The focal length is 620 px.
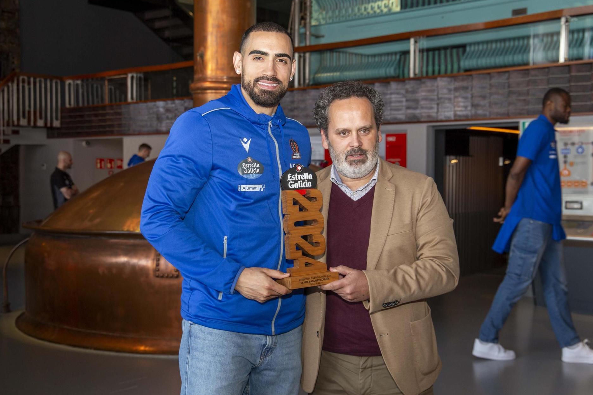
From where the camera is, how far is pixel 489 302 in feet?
21.1

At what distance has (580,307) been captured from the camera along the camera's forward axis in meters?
5.99

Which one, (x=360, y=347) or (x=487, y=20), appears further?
(x=487, y=20)

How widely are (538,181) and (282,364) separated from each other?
2.93m

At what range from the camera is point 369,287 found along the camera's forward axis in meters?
1.71

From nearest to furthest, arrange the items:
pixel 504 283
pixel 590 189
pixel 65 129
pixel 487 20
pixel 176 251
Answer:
1. pixel 176 251
2. pixel 504 283
3. pixel 590 189
4. pixel 487 20
5. pixel 65 129

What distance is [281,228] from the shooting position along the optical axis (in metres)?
1.90

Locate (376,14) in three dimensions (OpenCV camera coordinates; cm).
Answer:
(135, -307, 1039)

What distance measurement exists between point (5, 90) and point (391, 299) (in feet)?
37.6

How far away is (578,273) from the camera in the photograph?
5.99 metres

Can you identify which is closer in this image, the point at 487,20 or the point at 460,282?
the point at 460,282

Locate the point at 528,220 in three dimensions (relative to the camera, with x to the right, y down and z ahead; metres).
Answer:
(1.59, 0.15, 4.20)

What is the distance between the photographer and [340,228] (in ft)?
6.27

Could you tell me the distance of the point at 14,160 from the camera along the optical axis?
1309 centimetres

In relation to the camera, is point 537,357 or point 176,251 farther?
point 537,357

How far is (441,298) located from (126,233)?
3602 mm

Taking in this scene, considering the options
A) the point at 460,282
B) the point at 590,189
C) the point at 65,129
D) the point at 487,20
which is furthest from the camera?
the point at 65,129

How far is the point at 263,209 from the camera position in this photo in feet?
6.14

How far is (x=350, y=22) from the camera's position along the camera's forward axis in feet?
35.2

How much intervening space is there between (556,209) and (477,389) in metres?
1.37

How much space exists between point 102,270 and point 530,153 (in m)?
3.20

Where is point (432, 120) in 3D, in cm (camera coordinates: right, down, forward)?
(168, -94, 761)

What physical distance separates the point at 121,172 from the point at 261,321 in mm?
3784
